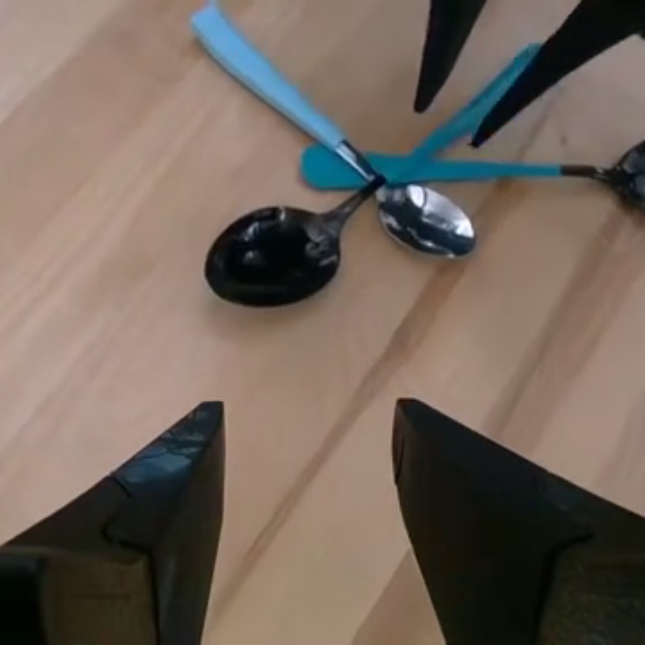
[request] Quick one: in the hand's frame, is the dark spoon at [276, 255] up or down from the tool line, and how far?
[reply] Looking through the wrist camera, the vertical separation between the gripper's forward line and the dark spoon at [276, 255] is 7 millimeters up.
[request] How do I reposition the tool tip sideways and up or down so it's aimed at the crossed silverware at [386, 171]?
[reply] In the plane at right angles to the fingers, the tool must move to align with the crossed silverware at [386, 171] by 49 millimeters to the right and 34 millimeters up.
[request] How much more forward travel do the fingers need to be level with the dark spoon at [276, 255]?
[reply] To be level with the dark spoon at [276, 255], the gripper must still advance 117 millimeters.
